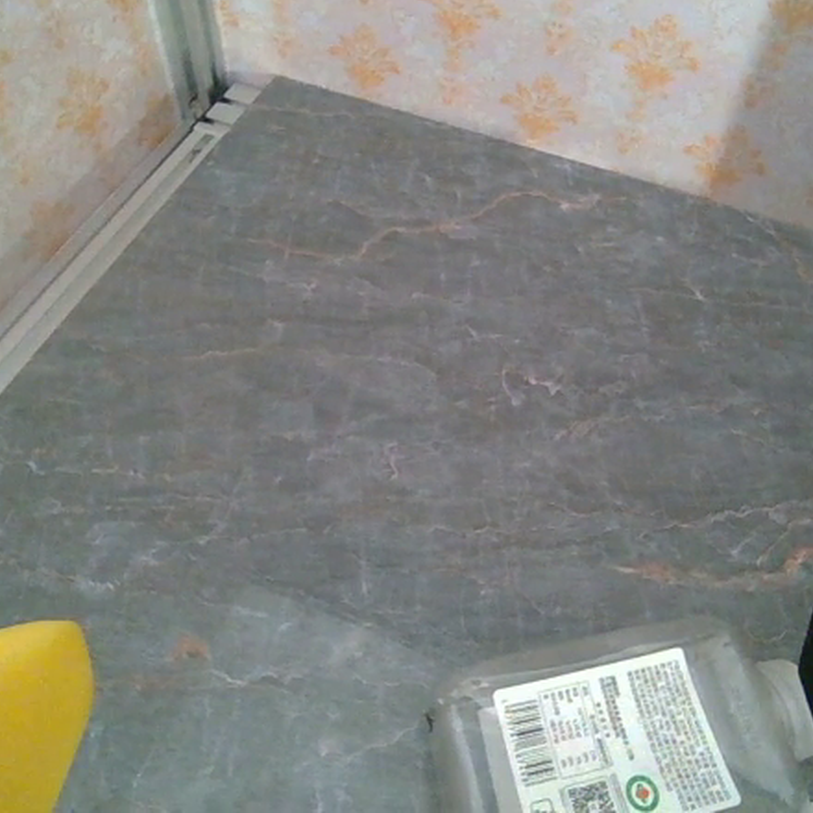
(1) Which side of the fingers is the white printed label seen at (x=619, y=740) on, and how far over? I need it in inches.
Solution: Relative to the jaws, the side-to-side position of the white printed label seen at (x=619, y=740) is 2.8 inches right.
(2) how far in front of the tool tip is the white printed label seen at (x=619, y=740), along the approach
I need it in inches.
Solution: Only counting the approach direction, the white printed label seen at (x=619, y=740) is forward of the fingertip plane by 5.0 inches.
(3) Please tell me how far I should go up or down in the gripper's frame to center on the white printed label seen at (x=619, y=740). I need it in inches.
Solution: Seen from the wrist camera, the white printed label seen at (x=619, y=740) sits off the gripper axis vertically, at 7.3 inches down.
